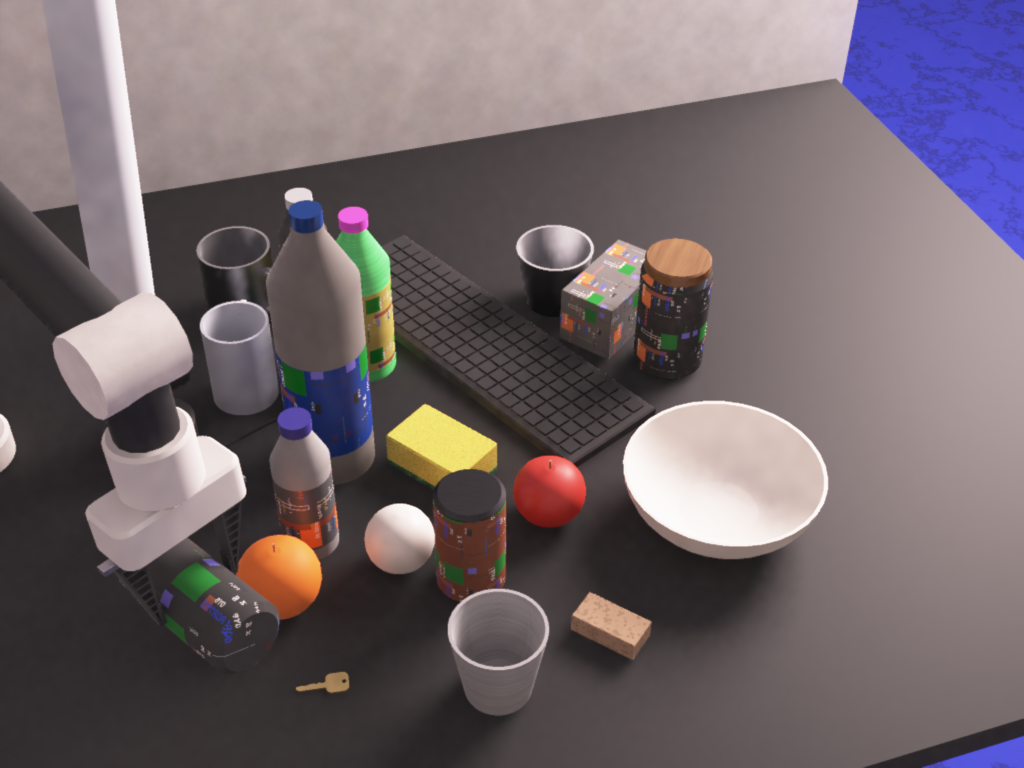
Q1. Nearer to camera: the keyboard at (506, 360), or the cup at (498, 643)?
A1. The cup

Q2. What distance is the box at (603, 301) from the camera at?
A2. 1.5 m

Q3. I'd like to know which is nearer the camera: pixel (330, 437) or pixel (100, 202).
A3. Pixel (100, 202)

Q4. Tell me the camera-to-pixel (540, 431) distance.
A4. 1.4 m

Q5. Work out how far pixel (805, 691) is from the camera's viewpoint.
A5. 1.2 m

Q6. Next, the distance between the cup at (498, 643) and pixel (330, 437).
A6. 0.3 m

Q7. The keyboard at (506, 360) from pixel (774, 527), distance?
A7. 0.4 m

